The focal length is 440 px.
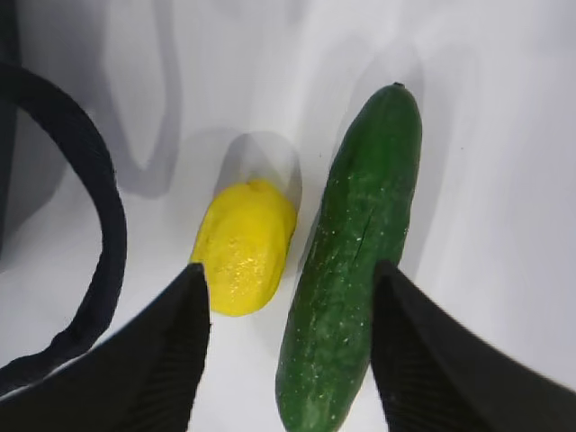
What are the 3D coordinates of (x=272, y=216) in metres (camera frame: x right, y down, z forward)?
(-0.009, 0.009, 0.224)

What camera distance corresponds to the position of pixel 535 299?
0.234 meters

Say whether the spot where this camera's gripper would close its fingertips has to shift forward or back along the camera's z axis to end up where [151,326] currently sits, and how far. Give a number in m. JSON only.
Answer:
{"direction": "back", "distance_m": 0.036}

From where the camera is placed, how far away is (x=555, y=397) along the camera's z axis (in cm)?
6.3

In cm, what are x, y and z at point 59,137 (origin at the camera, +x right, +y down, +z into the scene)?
(-10.6, -2.9, 20.5)

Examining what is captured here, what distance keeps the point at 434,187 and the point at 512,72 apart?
6.7 cm

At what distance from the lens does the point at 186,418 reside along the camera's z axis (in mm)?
100

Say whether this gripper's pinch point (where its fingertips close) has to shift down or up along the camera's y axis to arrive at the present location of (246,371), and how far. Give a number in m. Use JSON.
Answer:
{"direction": "down", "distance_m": 0.082}

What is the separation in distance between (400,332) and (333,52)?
0.588 ft

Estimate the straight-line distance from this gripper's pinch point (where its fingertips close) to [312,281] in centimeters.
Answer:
10.4

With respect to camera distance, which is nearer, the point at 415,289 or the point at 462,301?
the point at 415,289

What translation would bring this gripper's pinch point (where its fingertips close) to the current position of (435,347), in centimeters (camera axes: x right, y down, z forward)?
(2.7, 0.1, -4.3)

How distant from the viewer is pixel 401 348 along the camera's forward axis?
3.59 inches

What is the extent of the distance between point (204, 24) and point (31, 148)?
0.139 metres

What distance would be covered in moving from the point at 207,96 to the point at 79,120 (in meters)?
0.071

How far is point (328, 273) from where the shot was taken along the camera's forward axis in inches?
8.50

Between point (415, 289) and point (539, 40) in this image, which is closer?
point (415, 289)

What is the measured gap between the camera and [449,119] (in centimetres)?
22.9

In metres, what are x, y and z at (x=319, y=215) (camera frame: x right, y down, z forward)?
(0.016, 0.008, 0.232)

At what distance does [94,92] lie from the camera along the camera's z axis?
0.887ft

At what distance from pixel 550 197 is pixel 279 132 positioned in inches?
5.69

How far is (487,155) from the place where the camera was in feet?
0.749

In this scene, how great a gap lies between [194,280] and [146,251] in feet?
0.616

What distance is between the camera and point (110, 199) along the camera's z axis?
9.40 inches
